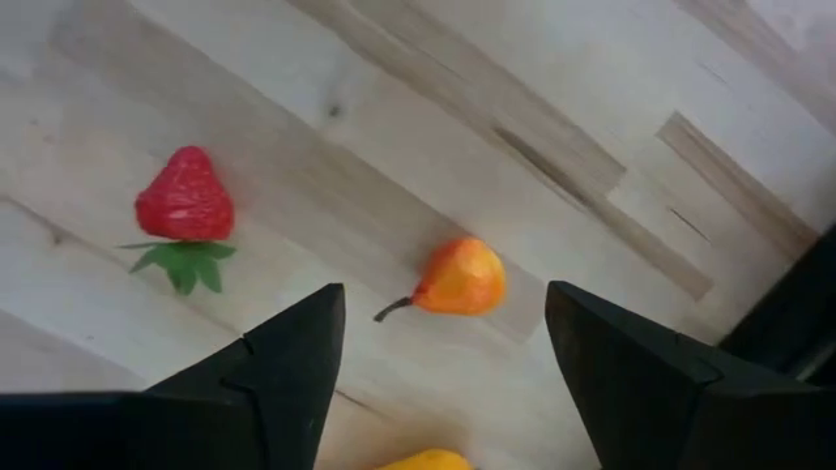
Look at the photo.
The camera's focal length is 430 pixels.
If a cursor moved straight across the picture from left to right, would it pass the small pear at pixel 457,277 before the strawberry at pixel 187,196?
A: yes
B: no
B: no
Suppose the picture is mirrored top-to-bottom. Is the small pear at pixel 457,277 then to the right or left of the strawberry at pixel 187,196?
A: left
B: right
B: right
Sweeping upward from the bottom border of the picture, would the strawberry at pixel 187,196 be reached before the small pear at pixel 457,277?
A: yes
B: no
B: no
